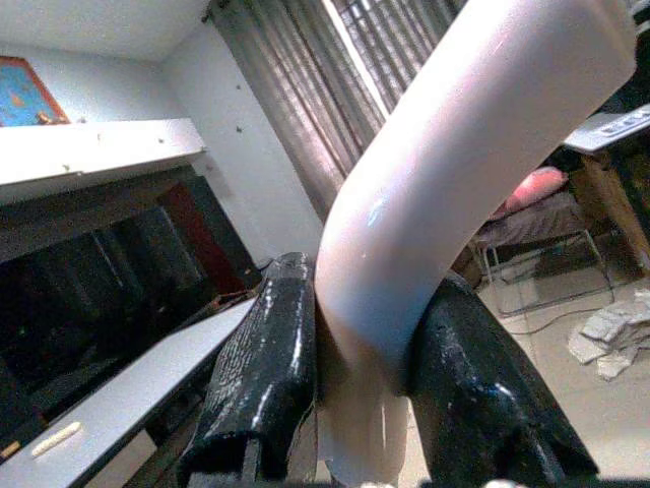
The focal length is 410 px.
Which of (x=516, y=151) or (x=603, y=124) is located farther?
(x=603, y=124)

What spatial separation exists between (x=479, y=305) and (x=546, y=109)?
34 mm

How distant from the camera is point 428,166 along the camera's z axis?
6.2cm

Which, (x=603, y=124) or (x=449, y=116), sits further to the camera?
(x=603, y=124)

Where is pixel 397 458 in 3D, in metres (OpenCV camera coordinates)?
(0.016, 0.048, 0.088)

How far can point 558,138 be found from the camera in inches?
2.56

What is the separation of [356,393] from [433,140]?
47 millimetres

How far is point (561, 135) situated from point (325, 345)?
0.052 m

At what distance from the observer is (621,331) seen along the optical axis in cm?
107.7

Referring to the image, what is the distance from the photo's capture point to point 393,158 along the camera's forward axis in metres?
0.066

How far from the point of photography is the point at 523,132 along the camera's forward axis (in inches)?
2.45

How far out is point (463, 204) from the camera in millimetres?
64

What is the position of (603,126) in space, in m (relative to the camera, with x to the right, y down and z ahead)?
(0.647, -0.253, 0.955)

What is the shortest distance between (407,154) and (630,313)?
1.478 metres

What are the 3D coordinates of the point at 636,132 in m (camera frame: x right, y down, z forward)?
(0.627, -0.207, 0.831)

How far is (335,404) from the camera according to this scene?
0.078m

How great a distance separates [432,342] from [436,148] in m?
0.031

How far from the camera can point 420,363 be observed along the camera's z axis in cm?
7.0

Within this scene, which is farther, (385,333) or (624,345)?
(624,345)

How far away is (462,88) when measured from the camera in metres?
0.061

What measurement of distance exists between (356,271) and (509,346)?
2.6 cm
